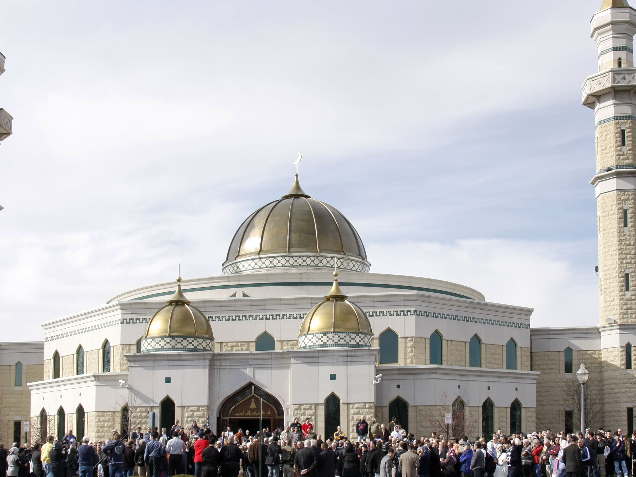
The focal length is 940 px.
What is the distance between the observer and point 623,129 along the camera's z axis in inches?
1841

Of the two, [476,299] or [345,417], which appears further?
[476,299]

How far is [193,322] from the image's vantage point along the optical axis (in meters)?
37.2

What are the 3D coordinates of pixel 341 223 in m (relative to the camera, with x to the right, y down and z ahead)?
(1.28, -0.78, 50.07)

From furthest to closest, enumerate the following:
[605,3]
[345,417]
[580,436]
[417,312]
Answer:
[605,3]
[417,312]
[345,417]
[580,436]

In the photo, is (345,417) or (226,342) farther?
(226,342)

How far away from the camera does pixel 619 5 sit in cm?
4826

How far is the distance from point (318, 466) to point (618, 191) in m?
30.0

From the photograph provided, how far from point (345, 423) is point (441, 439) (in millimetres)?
6976

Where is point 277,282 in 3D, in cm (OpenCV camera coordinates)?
(-196, 212, 4496)

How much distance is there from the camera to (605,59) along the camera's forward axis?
4834cm

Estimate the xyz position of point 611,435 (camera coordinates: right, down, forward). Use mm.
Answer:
(10959, 7341, 35040)

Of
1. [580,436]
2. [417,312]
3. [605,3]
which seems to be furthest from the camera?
[605,3]

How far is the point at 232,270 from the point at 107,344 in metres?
8.46

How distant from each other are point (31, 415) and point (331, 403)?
1743 cm

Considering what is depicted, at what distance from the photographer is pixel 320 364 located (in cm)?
3552

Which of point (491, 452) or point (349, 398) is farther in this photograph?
point (349, 398)

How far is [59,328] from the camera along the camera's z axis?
48.0 metres

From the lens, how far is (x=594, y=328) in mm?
46086

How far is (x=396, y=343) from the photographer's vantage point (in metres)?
41.3

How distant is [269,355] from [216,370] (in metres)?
2.18

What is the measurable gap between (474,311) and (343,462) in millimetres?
22102

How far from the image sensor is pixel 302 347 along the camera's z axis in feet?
120
